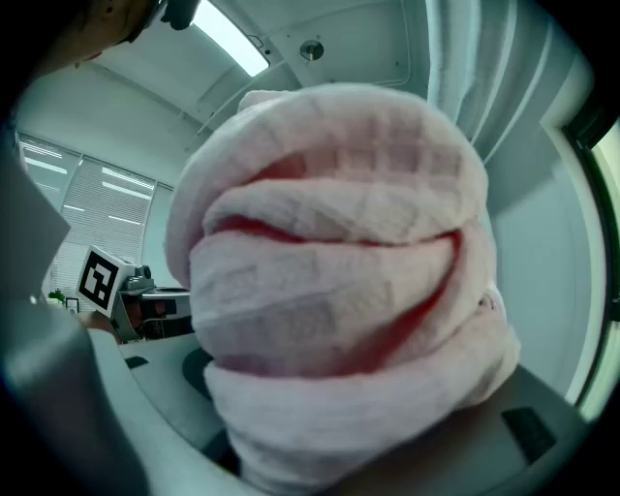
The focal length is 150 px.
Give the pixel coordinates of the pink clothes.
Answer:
(329, 282)

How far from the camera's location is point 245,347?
0.061 m
